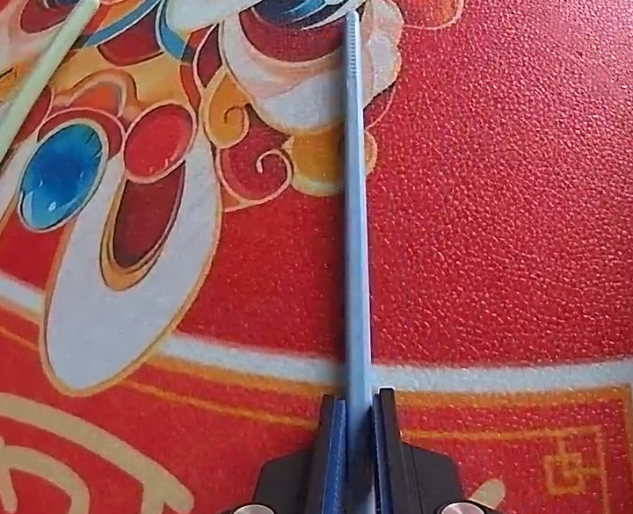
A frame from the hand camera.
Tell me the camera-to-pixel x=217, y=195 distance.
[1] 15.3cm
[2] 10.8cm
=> [1] 15.3cm
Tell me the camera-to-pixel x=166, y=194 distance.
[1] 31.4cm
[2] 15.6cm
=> [2] 15.6cm
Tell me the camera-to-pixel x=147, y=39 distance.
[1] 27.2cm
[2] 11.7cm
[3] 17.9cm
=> [3] 17.9cm
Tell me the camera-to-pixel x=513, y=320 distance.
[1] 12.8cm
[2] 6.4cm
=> [1] 12.8cm
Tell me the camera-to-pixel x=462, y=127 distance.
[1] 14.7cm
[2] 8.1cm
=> [1] 14.7cm
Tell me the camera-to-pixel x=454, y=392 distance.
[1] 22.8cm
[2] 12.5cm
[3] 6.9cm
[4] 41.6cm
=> [2] 12.5cm
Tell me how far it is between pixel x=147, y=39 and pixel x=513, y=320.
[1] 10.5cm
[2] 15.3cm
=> [2] 15.3cm
